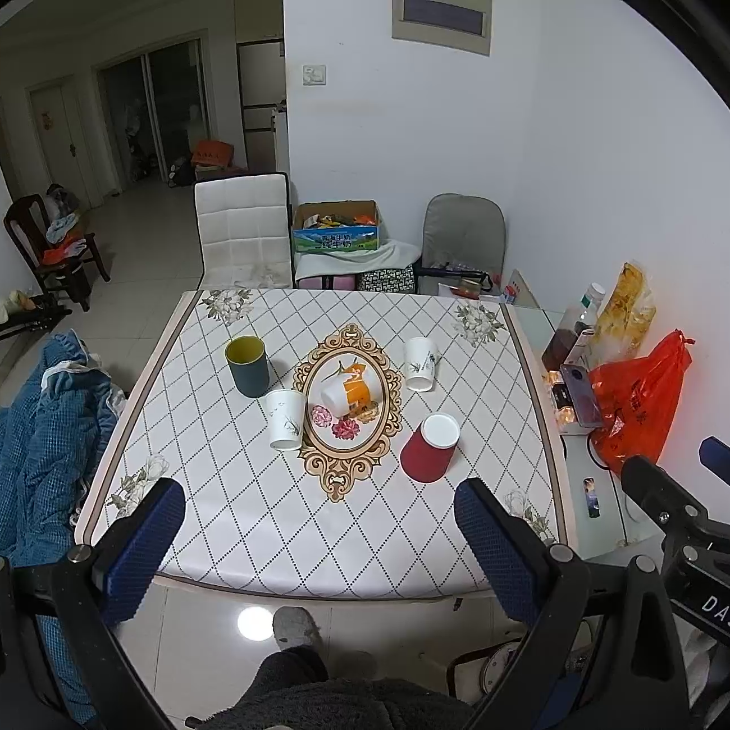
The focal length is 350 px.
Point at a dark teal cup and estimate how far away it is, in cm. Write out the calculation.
Position in the image: (245, 353)
Edge pixels: (242, 337), (254, 398)
Apparent size = √((254 - 242)² + (398 - 337)²) = 62 px
Real size ≈ 11.7 cm
Depth = focal length × real size / apparent size = 350 × 11.7 / 62 = 66.0 cm
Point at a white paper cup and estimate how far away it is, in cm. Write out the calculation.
Position in the image: (286, 406)
Edge pixels: (267, 420), (303, 420)
Apparent size = 303 - 267 = 36 px
Real size ≈ 6.0 cm
Depth = focal length × real size / apparent size = 350 × 6.0 / 36 = 58.3 cm
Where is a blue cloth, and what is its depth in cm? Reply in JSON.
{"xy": [33, 452], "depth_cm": 81.3}
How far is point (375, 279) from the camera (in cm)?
135.4
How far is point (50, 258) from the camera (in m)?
1.75
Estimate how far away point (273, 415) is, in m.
0.57
